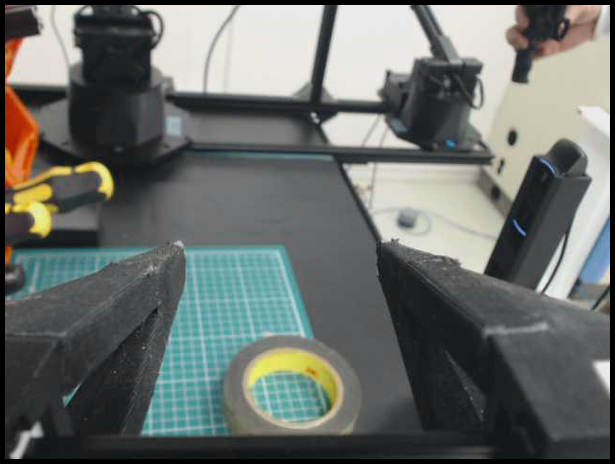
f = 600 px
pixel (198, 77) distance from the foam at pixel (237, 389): 178 centimeters
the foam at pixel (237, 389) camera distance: 50 centimeters
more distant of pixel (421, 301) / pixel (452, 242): pixel (452, 242)
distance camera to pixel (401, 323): 14 centimeters
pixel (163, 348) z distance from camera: 15 centimeters
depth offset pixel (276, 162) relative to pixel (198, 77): -125 centimeters
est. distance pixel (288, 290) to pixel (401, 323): 51 centimeters
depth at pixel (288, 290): 65 centimeters
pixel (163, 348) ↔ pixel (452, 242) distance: 204 centimeters
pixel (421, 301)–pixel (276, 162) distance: 75 centimeters
